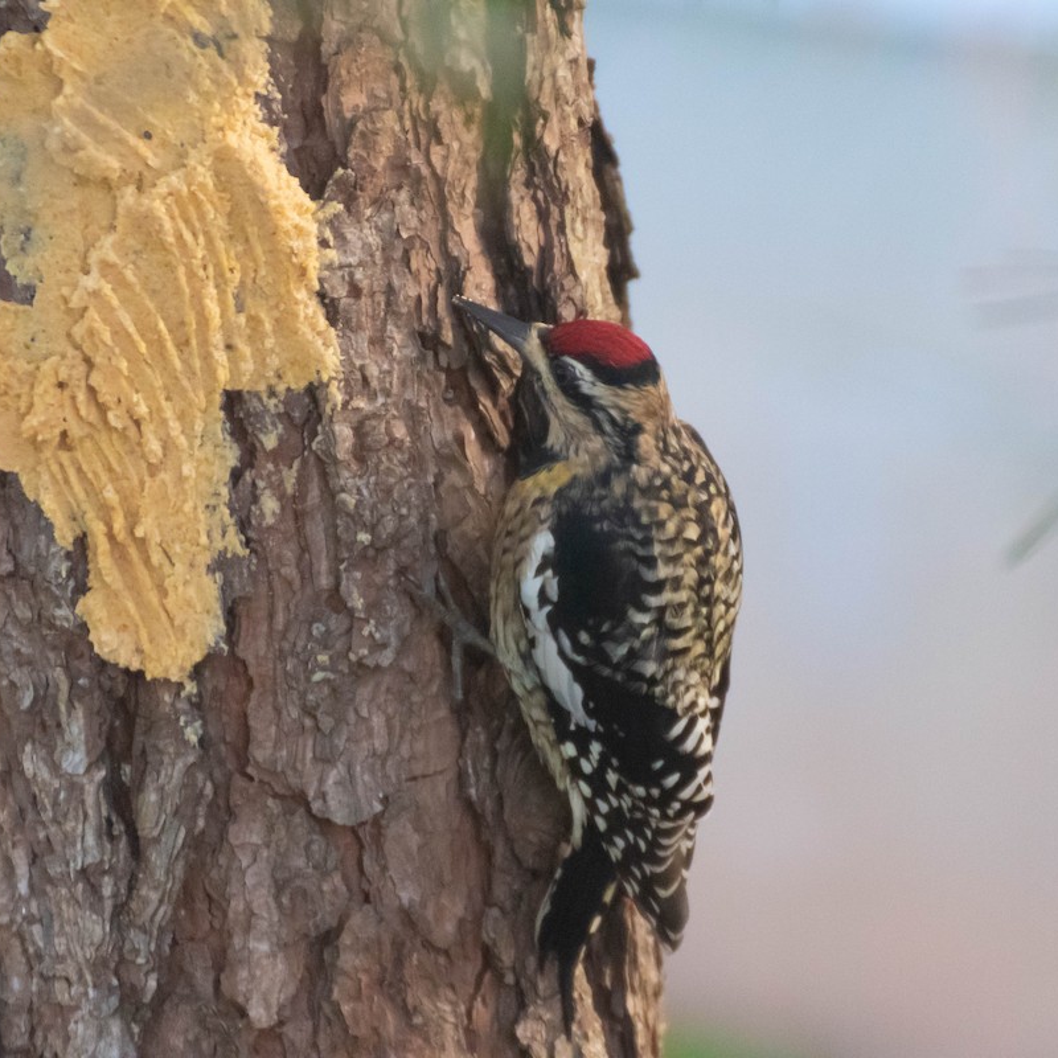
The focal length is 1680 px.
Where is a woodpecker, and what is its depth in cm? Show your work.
Location: (615, 615)
Opposite edges: (570, 1028), (595, 324)
Span in pixels = √((595 − 570)² + (1028 − 324)²) = 704 px
Physical span ≈ 18.5 cm
Distance = focal length × physical span ÷ span in pixels = 1680 × 18.5 ÷ 704 = 44.1 cm
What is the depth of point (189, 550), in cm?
38.0
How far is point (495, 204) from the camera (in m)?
0.430
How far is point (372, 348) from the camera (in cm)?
39.8
